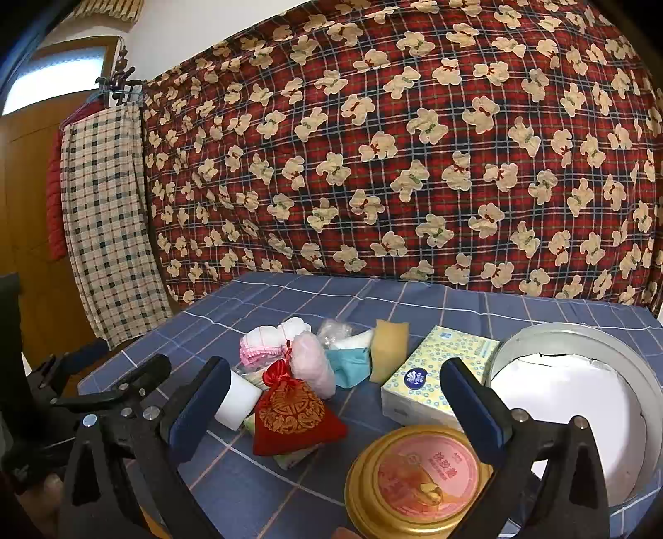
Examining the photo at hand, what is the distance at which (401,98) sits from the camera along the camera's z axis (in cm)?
37.4

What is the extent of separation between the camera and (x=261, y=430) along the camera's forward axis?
0.19m

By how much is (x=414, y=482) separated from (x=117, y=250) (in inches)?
43.56

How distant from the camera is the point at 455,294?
477 mm

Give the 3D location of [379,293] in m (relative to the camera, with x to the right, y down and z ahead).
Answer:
(0.092, 0.016, 0.522)

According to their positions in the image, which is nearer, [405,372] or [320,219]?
[405,372]

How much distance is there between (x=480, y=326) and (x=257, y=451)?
0.38 metres

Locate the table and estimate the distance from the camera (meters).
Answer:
(289, 299), 0.546 meters

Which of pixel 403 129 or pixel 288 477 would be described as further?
pixel 403 129

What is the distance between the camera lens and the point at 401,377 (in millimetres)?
237

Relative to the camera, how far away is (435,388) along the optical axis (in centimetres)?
21.2

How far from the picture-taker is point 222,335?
1.407 feet

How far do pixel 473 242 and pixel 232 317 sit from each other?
0.51 m

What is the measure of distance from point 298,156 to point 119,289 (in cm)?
87.1

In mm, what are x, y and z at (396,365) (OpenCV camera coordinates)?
(71, 92, 276)

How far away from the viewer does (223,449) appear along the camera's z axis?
214 mm

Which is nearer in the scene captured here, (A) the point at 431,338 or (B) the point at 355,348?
(A) the point at 431,338

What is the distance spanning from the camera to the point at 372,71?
380 mm
